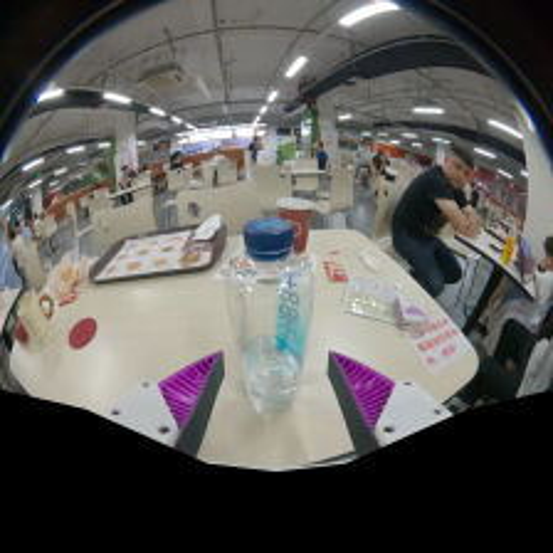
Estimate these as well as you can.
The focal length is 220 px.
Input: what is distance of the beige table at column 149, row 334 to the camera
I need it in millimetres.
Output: 307
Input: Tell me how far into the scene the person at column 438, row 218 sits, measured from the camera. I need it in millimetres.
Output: 925
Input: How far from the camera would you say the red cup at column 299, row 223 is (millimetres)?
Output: 493
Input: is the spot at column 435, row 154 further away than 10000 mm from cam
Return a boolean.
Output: False
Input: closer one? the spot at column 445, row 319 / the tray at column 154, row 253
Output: spot at column 445, row 319
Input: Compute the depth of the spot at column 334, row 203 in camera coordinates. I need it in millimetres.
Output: 1826
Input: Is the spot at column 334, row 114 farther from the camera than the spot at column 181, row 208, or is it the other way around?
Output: spot at column 334, row 114
